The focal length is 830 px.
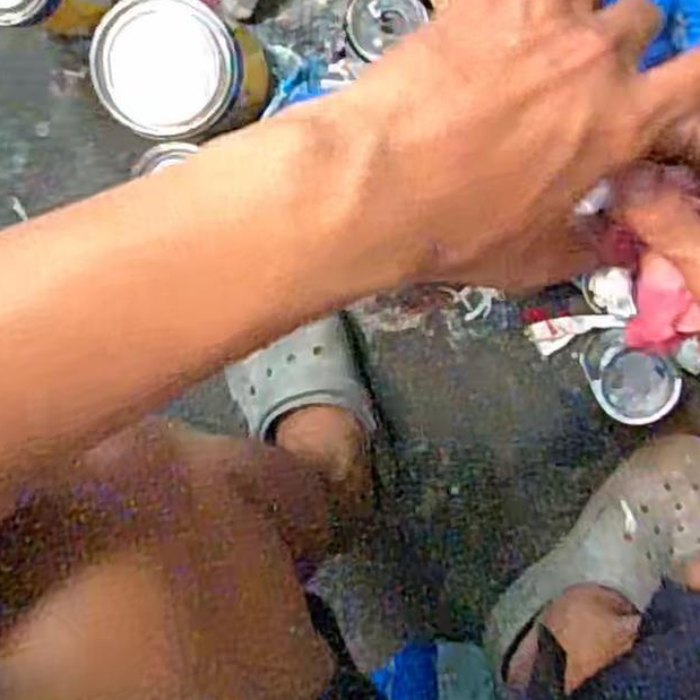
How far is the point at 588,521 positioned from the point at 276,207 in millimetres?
617

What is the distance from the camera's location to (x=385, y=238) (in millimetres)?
247

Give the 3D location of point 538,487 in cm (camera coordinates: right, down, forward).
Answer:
(18.0, 12.5, 78.4)

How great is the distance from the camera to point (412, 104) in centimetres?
24.4

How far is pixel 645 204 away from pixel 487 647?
0.575 meters

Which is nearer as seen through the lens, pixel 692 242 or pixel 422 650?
pixel 692 242

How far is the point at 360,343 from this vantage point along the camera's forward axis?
0.777 metres

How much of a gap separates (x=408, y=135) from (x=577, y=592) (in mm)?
560

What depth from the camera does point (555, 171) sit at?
0.260m

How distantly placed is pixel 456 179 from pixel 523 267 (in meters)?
0.054

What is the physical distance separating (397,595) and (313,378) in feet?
0.731

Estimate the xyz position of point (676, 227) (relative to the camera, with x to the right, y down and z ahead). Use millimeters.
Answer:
(126, -47, 302)

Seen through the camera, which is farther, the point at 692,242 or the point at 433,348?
the point at 433,348

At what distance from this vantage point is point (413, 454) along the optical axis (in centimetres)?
79.1

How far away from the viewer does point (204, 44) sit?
0.586 m

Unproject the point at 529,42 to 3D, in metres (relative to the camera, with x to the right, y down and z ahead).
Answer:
(0.058, -0.099, 0.249)

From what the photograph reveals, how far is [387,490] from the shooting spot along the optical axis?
0.793 meters

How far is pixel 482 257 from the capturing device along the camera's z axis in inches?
10.59

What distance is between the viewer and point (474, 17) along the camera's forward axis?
25.6 centimetres

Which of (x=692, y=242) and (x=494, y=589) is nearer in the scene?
(x=692, y=242)

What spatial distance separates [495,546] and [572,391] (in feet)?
0.523
